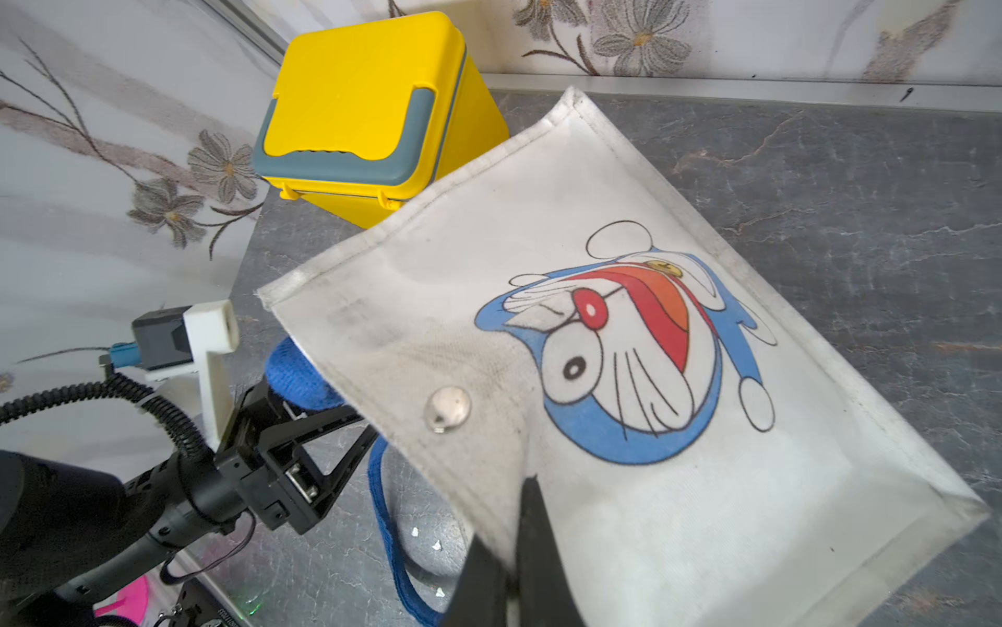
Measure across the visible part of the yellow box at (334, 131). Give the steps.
Actual span ≈ 22.9 cm
Endpoints: (264, 177), (465, 46)
Span in the image = √((465 − 264)² + (177 − 46)²) = 240 px
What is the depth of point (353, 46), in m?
0.33
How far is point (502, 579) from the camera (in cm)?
6.8
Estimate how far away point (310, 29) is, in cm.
53.9
